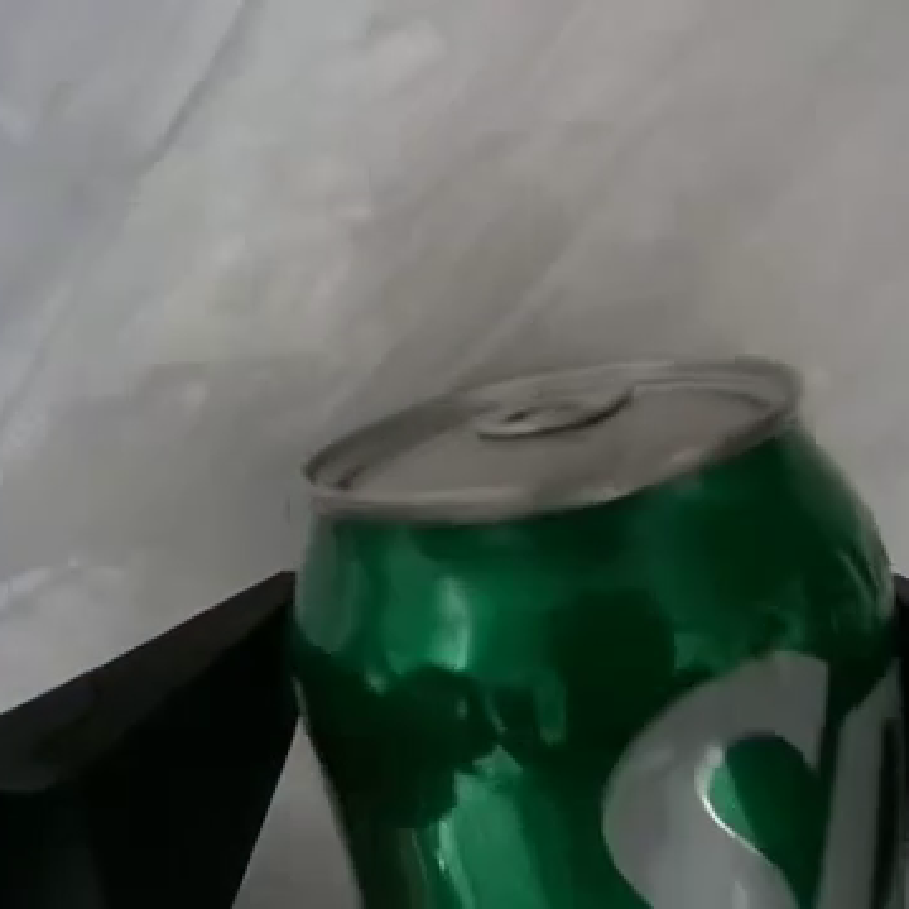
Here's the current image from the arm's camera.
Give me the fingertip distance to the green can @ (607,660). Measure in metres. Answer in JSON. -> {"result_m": 0.037}
